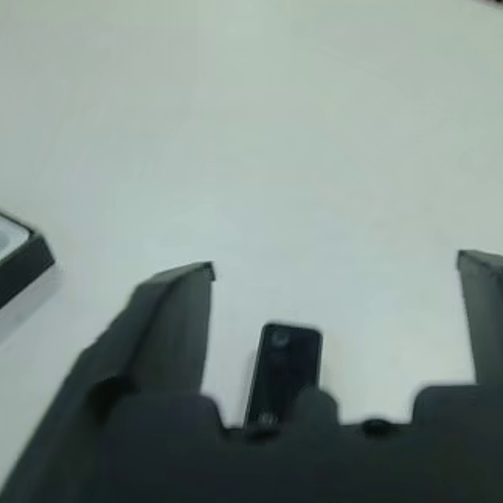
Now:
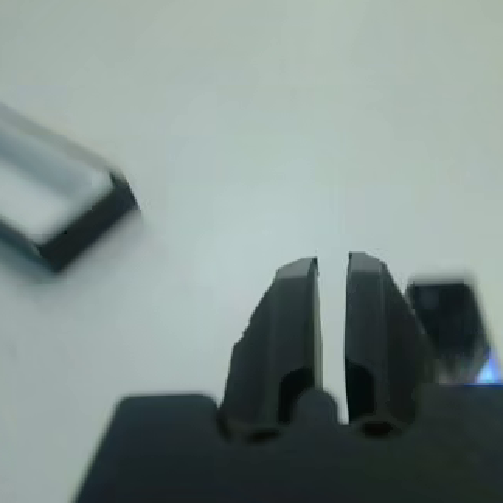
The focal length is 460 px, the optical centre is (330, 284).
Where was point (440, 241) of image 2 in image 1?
[338, 291]
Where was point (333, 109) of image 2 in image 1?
[243, 172]
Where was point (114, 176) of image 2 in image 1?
[32, 233]
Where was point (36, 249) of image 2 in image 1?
out of view
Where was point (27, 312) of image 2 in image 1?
out of view
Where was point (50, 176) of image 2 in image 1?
out of view
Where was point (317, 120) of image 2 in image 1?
[229, 182]
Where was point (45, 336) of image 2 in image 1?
out of view
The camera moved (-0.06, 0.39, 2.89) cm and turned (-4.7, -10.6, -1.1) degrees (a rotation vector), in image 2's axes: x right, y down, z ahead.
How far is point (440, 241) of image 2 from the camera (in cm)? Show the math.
In image 1: (338, 291)
Lens distortion: small
With the camera's turn undone = (338, 291) rotated by (4.7, 10.6, 1.1) degrees = (425, 254)
Shift in x = 425 - 440 = -15 px
Pixels from centre = 425 - 330 = 95 px
Depth = (focal length × move right - pixels from centre × move ahead) / shift = (460 × (-0.06) - 95 × 2.89) / (-15) = (-27.6 - 274.55) / (-15) = -302.15 / (-15) = 20.1 cm
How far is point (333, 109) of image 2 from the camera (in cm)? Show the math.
In image 1: (243, 172)
Lens distortion: small
With the camera's turn undone = (243, 172) rotated by (4.7, 10.6, 1.1) degrees = (331, 132)
Shift in y = 132 - 109 = 23 px
Pixels from centre = 132 - 284 = -152 px
Depth = (focal length × move down - pixels from centre × move ahead) / shift = (460 × 0.39 - (-152) × 2.89) / 23 = (179.4 - (-439.28)) / 23 = 618.68 / 23 = 26.9 cm
